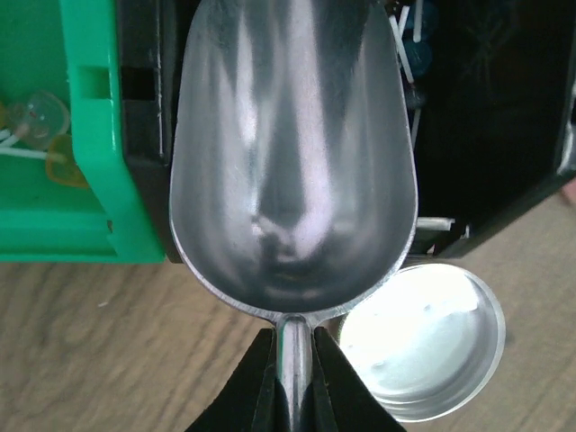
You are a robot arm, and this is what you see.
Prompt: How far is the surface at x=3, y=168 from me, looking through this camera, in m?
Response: 0.147 m

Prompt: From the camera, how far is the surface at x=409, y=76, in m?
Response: 0.143 m

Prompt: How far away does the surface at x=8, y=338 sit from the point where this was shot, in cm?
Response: 16.3 cm

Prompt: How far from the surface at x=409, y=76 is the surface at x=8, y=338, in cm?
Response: 21.4 cm

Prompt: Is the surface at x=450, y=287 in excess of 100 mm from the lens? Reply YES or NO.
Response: YES

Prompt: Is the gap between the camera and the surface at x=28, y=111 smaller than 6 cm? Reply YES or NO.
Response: NO

